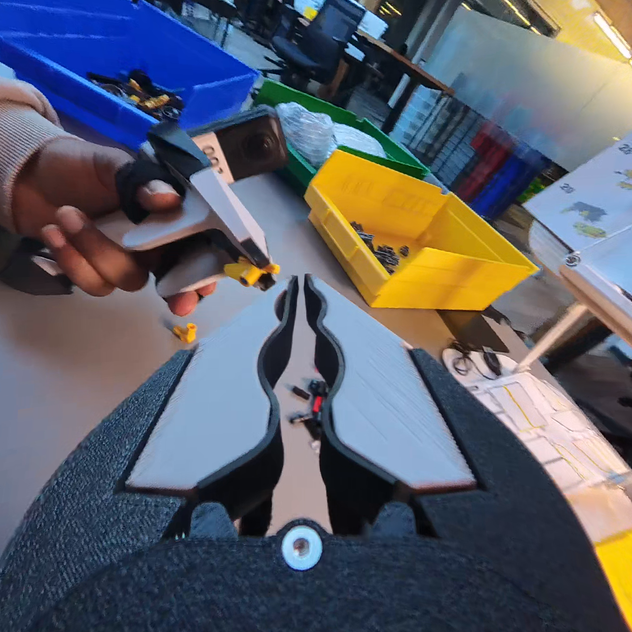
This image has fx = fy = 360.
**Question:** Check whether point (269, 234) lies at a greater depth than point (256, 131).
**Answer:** Yes

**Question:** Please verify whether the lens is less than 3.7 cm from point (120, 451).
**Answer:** No

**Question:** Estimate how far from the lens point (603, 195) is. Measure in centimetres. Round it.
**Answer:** 36

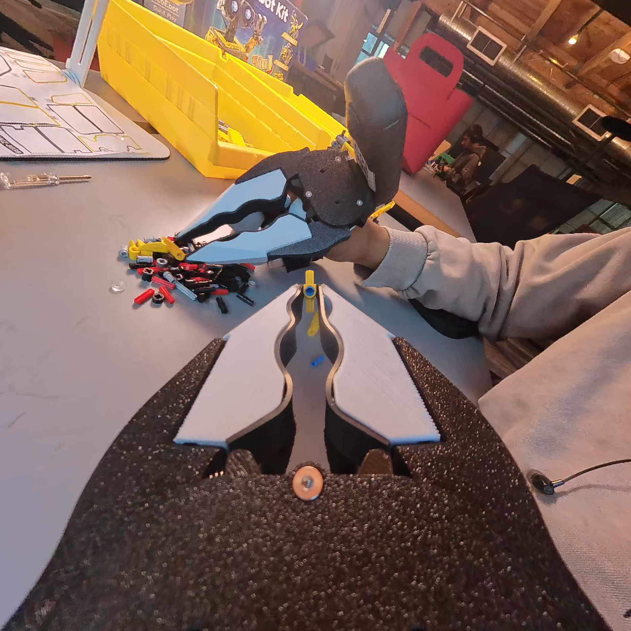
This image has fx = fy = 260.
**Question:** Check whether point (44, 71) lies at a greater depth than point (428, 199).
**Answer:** No

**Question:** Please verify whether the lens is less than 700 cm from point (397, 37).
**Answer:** Yes

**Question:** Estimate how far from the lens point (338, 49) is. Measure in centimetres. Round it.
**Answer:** 382

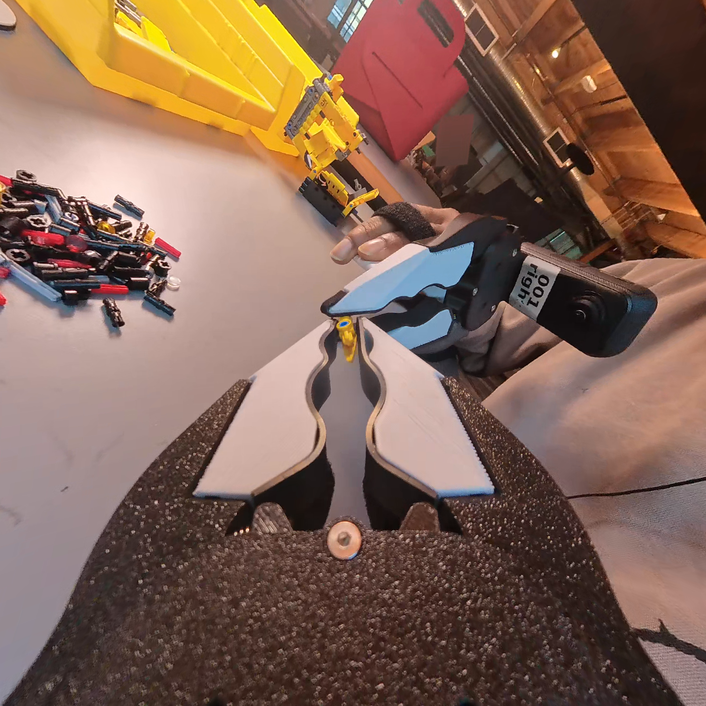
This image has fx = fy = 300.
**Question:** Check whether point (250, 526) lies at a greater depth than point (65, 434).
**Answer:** No

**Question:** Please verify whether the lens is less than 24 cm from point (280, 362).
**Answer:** Yes

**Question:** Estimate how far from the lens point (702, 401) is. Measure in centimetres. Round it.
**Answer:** 19

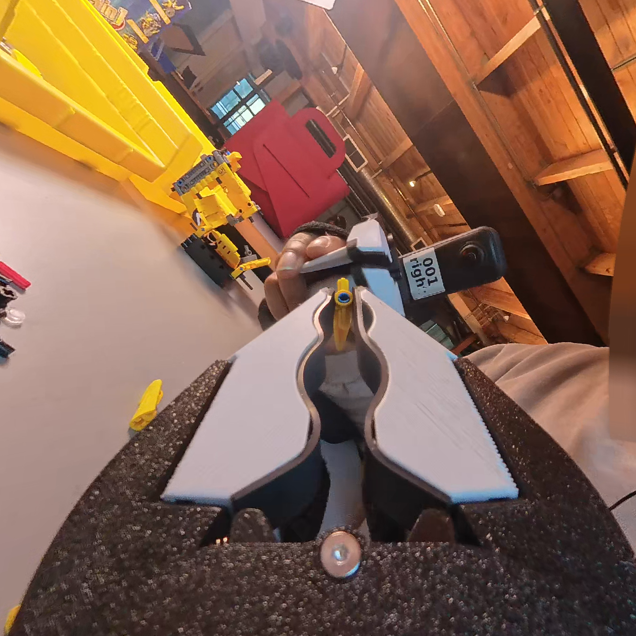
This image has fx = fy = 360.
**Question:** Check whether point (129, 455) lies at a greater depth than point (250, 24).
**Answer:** No

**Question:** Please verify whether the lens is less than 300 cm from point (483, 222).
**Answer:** No

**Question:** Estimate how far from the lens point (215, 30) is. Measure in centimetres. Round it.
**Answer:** 429

